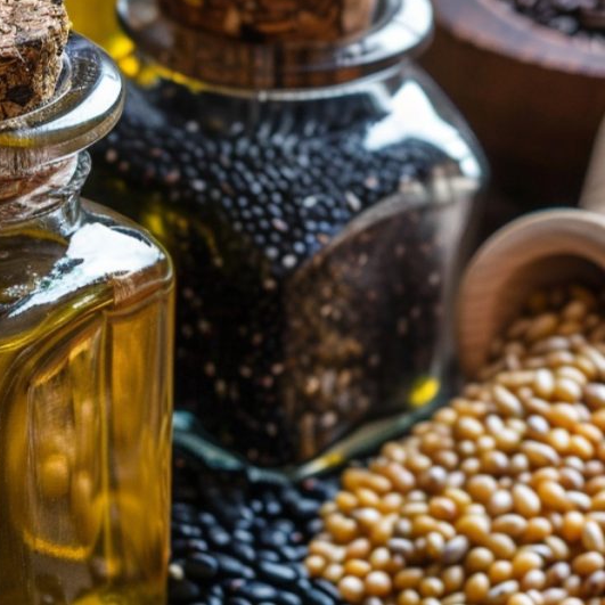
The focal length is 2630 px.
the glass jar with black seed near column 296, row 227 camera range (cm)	47.3
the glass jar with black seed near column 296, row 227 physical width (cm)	7.1
